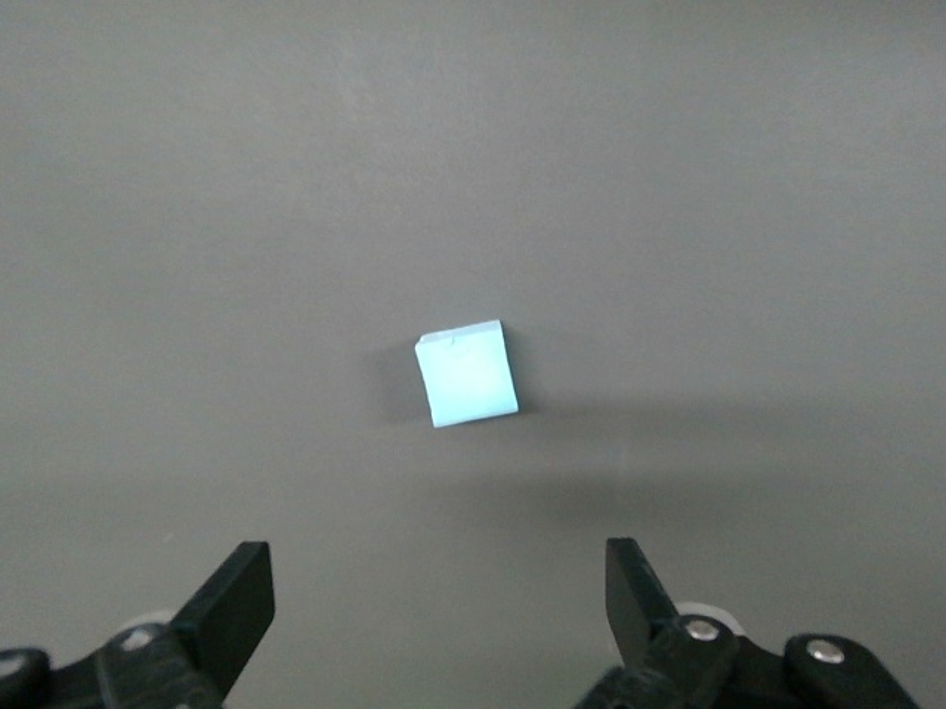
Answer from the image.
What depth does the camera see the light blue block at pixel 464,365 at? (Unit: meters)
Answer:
0.402 meters from the camera.
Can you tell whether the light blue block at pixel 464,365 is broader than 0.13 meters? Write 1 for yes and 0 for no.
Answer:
0
